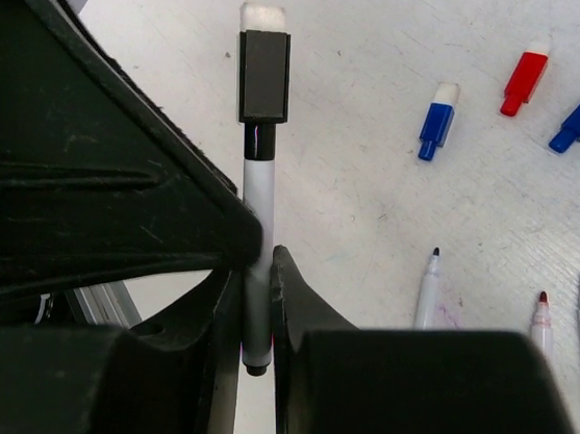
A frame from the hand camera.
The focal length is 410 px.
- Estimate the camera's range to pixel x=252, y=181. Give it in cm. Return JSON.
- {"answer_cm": 11.5}
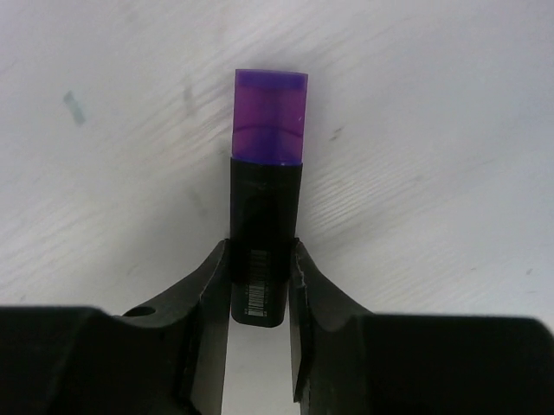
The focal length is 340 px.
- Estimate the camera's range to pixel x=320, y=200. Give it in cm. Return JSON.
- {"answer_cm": 14.7}
